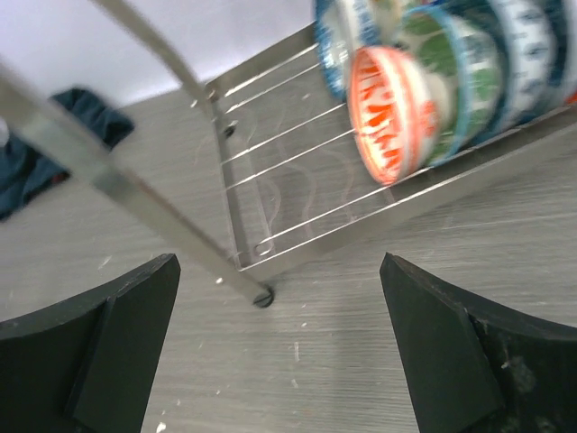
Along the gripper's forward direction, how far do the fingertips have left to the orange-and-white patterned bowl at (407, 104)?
approx. 13.5 centimetres
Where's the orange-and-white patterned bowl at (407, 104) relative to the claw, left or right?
right
